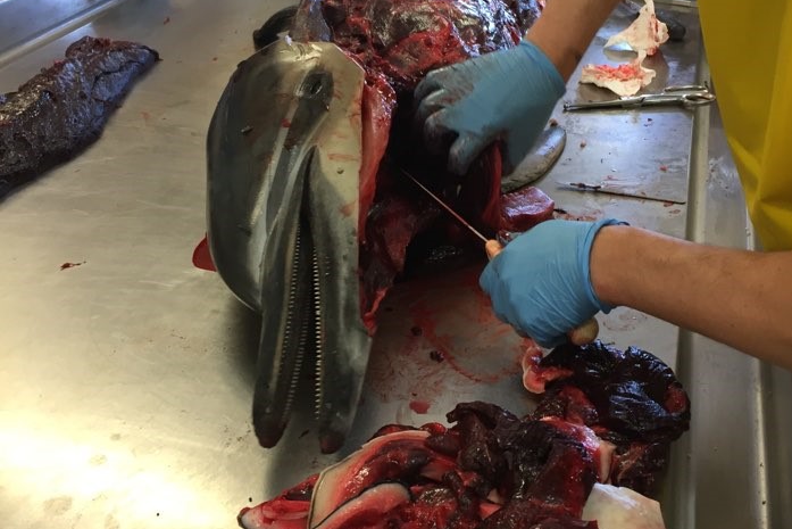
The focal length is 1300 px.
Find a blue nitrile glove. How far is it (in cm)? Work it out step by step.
Position in the image: (489, 104)
Endpoints: (424, 129), (560, 76)
Span in pixels = √((560 − 424)² + (129 − 76)²) = 146 px
True span ≈ 17.6 cm
Depth = focal length × true span ÷ span in pixels = 1300 × 17.6 ÷ 146 = 156.7 cm
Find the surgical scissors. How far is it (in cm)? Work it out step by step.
Position in the image: (651, 100)
Endpoints: (564, 108), (714, 94)
Span in pixels = √((714 − 564)² + (108 − 94)²) = 151 px
True span ≈ 22.7 cm
Depth = focal length × true span ÷ span in pixels = 1300 × 22.7 ÷ 151 = 195.4 cm
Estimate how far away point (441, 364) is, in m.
1.429
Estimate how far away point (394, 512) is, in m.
1.148
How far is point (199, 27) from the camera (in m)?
2.206
